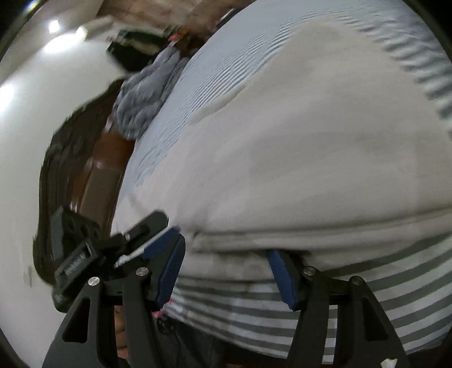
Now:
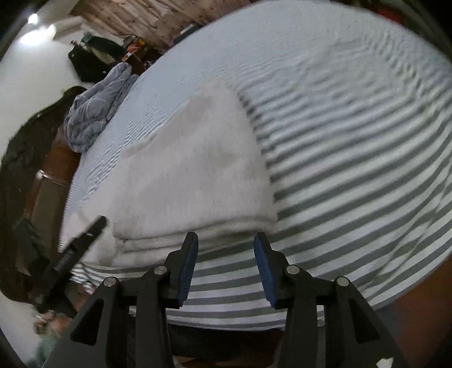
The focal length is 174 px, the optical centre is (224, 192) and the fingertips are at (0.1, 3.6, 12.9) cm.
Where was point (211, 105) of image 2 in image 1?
[330, 38]
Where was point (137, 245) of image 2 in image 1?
[217, 244]
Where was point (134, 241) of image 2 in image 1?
[211, 236]
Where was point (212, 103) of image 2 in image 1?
[331, 35]
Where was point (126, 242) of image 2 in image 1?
[197, 237]
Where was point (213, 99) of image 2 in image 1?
[333, 31]
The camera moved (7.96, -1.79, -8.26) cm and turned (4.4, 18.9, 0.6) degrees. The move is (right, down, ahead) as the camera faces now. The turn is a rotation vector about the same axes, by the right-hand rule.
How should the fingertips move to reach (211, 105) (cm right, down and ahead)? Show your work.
Same point in image 1: (330, 38)
Lens distortion: too large to triangulate
Estimated depth ≈ 21.0 cm
Right of the camera ≈ -1.8 cm
Down from the camera ≈ -11.4 cm
Offset = (right, down, depth) - fingertips = (-1.8, -11.4, 21.0) - (0.1, 3.6, 12.9) = (-1.9, -15.0, 8.1) cm
If I closed now, would that point be between the fingertips? no
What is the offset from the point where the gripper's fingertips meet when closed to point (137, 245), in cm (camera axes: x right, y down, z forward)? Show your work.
Same point in image 1: (217, 244)
Lens distortion: too large to triangulate
Estimated depth ≈ 20.6 cm
Right of the camera ≈ -11.7 cm
Down from the camera ≈ 7.2 cm
Offset = (right, down, depth) - fingertips = (-11.7, 7.2, 20.6) - (0.1, 3.6, 12.9) = (-11.8, 3.6, 7.7) cm
If I closed now, would that point be between the fingertips? no
